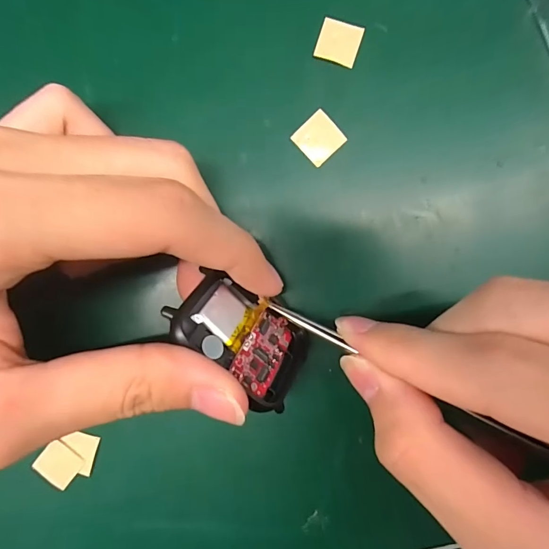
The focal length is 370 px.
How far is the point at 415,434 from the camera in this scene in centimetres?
9.8

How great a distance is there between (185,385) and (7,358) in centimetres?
4.6

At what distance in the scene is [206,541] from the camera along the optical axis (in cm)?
14.0

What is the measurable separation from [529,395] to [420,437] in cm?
2.9

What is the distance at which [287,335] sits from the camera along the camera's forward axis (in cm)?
13.5

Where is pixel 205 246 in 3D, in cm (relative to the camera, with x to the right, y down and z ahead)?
(-1.9, -0.8, 10.2)

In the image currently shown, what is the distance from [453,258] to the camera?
215mm

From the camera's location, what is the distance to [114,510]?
0.141 m

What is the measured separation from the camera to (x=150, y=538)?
0.140m

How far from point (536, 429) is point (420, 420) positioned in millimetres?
26

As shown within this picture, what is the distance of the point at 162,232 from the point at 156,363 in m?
0.035

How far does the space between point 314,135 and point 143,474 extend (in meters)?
0.144

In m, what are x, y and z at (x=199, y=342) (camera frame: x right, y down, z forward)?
(-0.022, 0.020, 0.109)

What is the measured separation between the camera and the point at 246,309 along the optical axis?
0.422ft

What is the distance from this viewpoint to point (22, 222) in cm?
7.7

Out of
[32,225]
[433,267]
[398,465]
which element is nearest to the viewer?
[32,225]

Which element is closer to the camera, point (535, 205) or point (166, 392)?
point (166, 392)

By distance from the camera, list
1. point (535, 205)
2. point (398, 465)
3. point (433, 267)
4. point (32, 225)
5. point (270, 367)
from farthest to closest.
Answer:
point (433, 267) → point (535, 205) → point (270, 367) → point (398, 465) → point (32, 225)

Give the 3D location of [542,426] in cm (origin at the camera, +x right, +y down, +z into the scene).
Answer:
(5.9, 3.3, 8.2)

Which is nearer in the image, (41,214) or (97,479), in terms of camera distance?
(41,214)

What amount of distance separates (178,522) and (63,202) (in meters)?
0.125

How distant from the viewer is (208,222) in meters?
0.100

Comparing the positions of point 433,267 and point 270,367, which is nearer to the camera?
point 270,367
